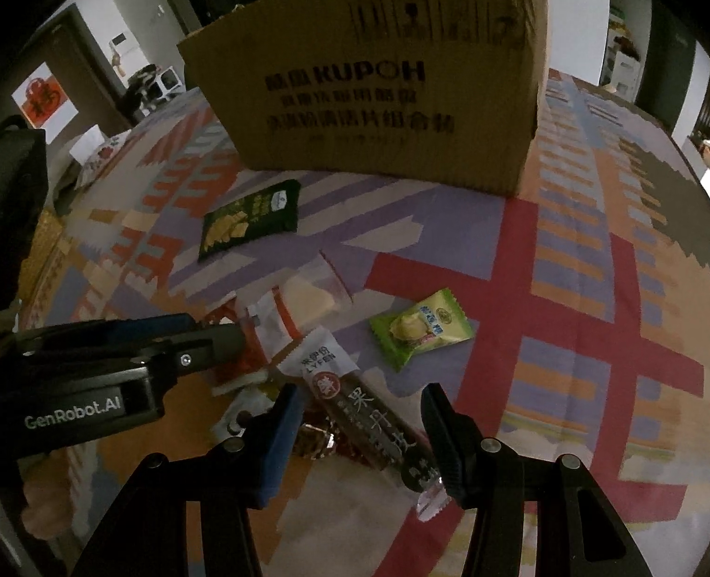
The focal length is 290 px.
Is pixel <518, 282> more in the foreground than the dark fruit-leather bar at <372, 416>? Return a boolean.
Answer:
False
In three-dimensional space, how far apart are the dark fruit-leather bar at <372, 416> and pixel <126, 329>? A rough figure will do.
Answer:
139 millimeters.
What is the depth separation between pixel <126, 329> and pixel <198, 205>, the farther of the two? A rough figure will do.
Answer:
125 millimeters.
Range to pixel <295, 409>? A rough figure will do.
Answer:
95 millimeters.
